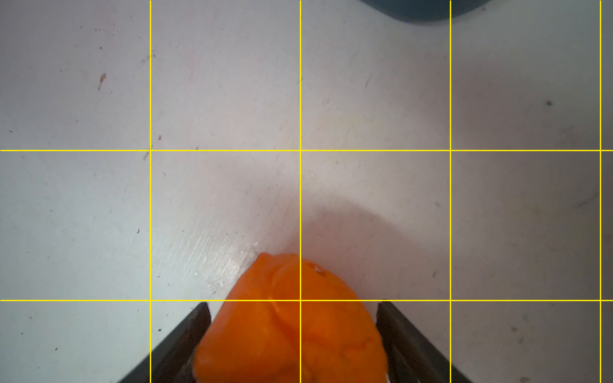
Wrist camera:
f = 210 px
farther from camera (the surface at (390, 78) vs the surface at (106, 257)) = surface at (106, 257)
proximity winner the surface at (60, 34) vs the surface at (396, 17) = surface at (396, 17)
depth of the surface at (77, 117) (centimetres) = 14
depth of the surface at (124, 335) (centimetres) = 13
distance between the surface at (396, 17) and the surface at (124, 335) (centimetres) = 22
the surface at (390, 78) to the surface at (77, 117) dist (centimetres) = 19
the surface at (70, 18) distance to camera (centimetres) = 14
